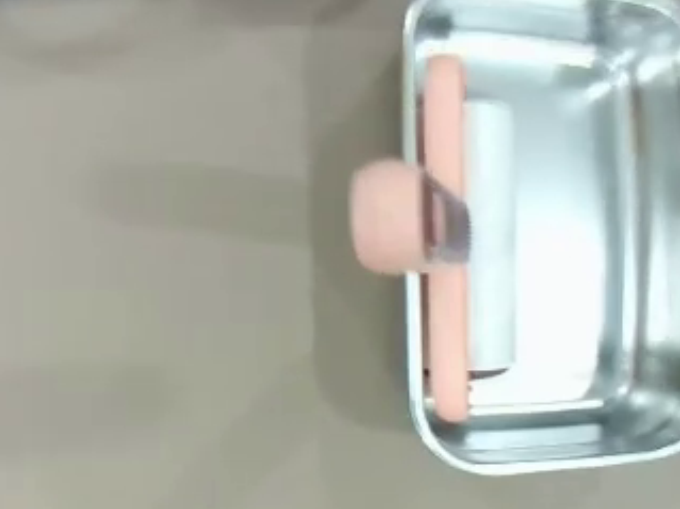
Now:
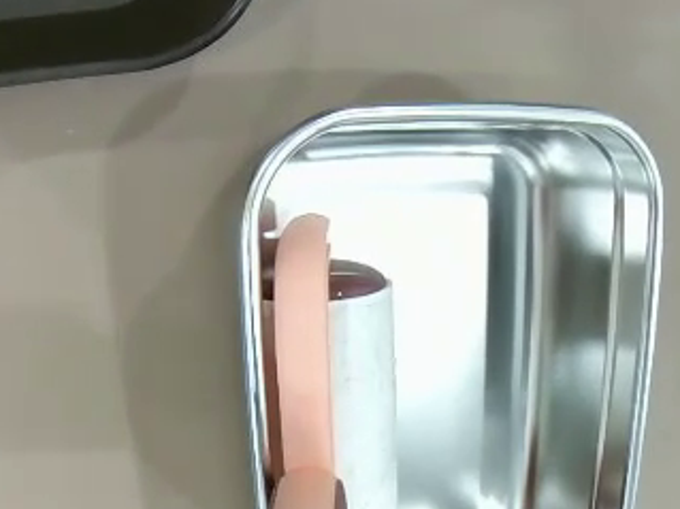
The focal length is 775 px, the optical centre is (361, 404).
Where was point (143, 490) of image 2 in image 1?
[314, 288]
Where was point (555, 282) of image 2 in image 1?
[644, 162]
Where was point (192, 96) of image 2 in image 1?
[373, 0]
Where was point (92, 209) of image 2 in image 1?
[298, 67]
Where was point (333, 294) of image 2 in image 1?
[469, 104]
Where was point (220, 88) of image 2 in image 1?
out of view
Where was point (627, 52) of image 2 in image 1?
out of view
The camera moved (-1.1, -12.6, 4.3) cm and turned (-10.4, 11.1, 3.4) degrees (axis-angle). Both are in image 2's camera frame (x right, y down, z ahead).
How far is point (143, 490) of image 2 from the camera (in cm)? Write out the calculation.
Match in image 1: (314, 288)
Lens distortion: small
Without the rotation = (314, 288) rotated by (10.4, -11.1, -3.4) degrees = (142, 140)
Parallax in y = 140 − 490 = -350 px
Pixels from centre = 140 − 404 = -264 px
Depth = (focal length × move down − pixels from centre × move ahead) ÷ parallax = (775 × (-12.6) − (-264) × 4.3) ÷ (-350) = (-9765 − (-1135.2)) ÷ (-350) = -8629.8 ÷ (-350) = 24.7 cm
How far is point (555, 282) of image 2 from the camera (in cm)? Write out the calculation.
Match in image 1: (644, 162)
Lens distortion: too large to triangulate
Estimated depth ≈ 26.0 cm
